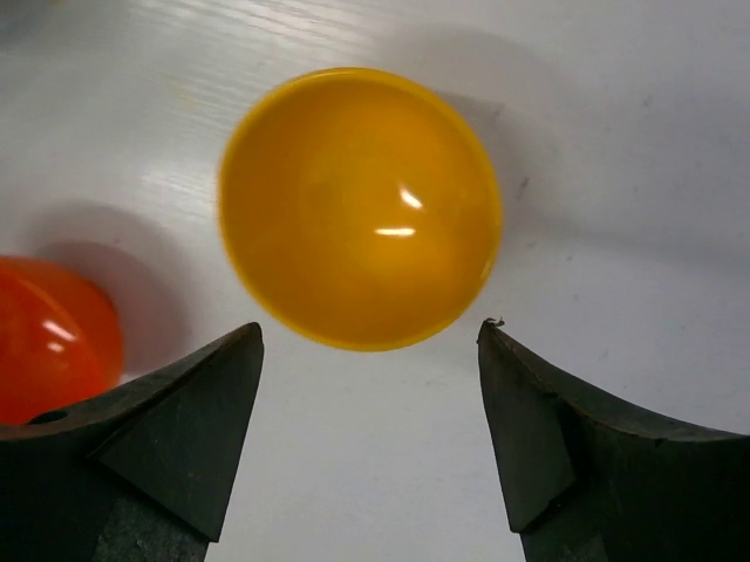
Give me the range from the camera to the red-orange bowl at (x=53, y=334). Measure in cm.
The red-orange bowl at (x=53, y=334) is at a depth of 27.4 cm.
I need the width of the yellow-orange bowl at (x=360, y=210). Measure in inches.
The span of the yellow-orange bowl at (x=360, y=210) from edge to edge is 4.3 in.
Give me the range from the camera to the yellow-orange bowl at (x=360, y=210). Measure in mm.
The range from the camera to the yellow-orange bowl at (x=360, y=210) is 215 mm.
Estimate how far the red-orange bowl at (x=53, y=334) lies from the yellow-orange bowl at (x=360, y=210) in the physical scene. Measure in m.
In the real scene, the yellow-orange bowl at (x=360, y=210) and the red-orange bowl at (x=53, y=334) are separated by 0.208 m, point to point.
